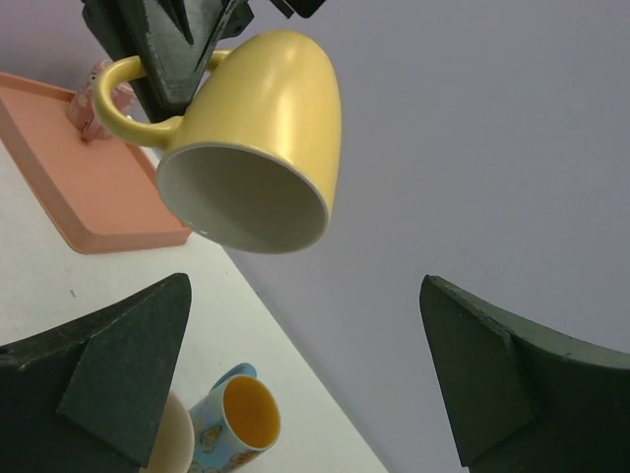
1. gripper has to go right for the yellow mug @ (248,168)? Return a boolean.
false
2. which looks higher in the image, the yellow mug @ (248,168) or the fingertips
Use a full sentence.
In the image, the yellow mug @ (248,168) appears higher than the fingertips.
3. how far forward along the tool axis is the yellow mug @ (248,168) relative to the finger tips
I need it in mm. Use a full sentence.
Along the gripper's pointing direction, the yellow mug @ (248,168) lies ahead of the fingertips by 91 mm.
